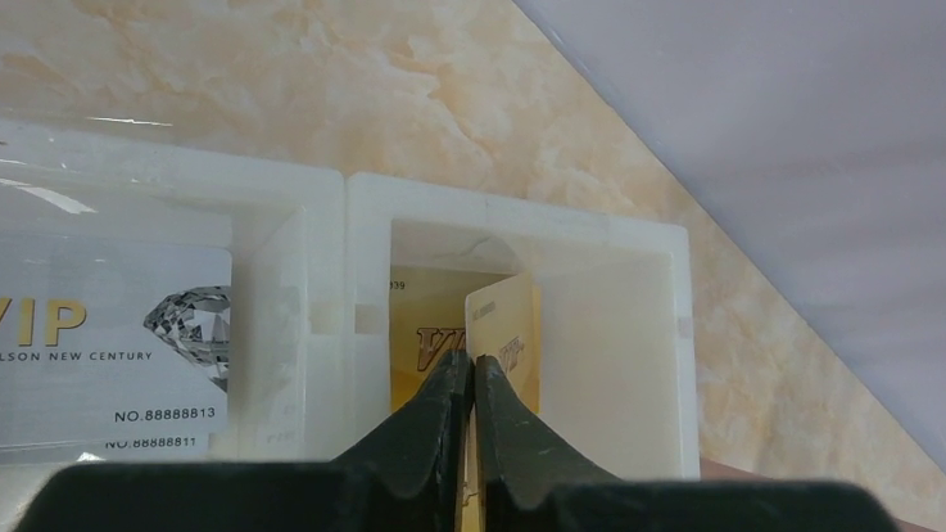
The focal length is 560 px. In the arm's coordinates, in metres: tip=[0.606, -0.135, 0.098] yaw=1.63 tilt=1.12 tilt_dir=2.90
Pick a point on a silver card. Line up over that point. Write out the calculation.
Silver card: at (68, 343)
Going straight down, the gripper lands at: (365, 375)
Error right in the image: about -0.092 m
Error up in the image: about 0.006 m
Image right, in the arm's axes = (cos(yaw), sin(yaw)) = (cos(1.63), sin(1.63)) = (-0.059, 0.998)
Image up, in the arm's axes = (-sin(yaw), cos(yaw)) = (-0.998, -0.059)
Move = error right * image right + error up * image up = -0.092 * (-0.059, 0.998) + 0.006 * (-0.998, -0.059) = (-0.001, -0.092) m
New position = tip + move = (0.606, -0.135) + (-0.001, -0.092) = (0.605, -0.227) m
Distance to move = sqrt((-0.001)^2 + (-0.092)^2) = 0.092 m
Lined up already (within 0.02 m)? 0.092 >= 0.02, so no
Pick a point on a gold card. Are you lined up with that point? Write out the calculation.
Gold card: at (415, 311)
Going straight down, the gripper lands at: (365, 375)
Error right in the image: about 0.009 m
Error up in the image: about 0.023 m
Image right, in the arm's axes = (cos(yaw), sin(yaw)) = (cos(1.63), sin(1.63)) = (-0.059, 0.998)
Image up, in the arm's axes = (-sin(yaw), cos(yaw)) = (-0.998, -0.059)
Move = error right * image right + error up * image up = 0.009 * (-0.059, 0.998) + 0.023 * (-0.998, -0.059) = (-0.023, 0.008) m
New position = tip + move = (0.606, -0.135) + (-0.023, 0.008) = (0.583, -0.127) m
Distance to move = sqrt((-0.023)^2 + 0.008^2) = 0.024 m
Lined up (within 0.02 m)? 0.024 >= 0.02, so no
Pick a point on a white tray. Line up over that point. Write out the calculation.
White tray: at (517, 211)
Going straight down, the gripper lands at: (365, 375)
Error right in the image: about 0.010 m
Error up in the image: about 0.044 m
Image right, in the arm's axes = (cos(yaw), sin(yaw)) = (cos(1.63), sin(1.63)) = (-0.059, 0.998)
Image up, in the arm's axes = (-sin(yaw), cos(yaw)) = (-0.998, -0.059)
Move = error right * image right + error up * image up = 0.010 * (-0.059, 0.998) + 0.044 * (-0.998, -0.059) = (-0.045, 0.007) m
New position = tip + move = (0.606, -0.135) + (-0.045, 0.007) = (0.561, -0.128) m
Distance to move = sqrt((-0.045)^2 + 0.007^2) = 0.046 m
Lined up already (within 0.02 m)? 0.046 >= 0.02, so no
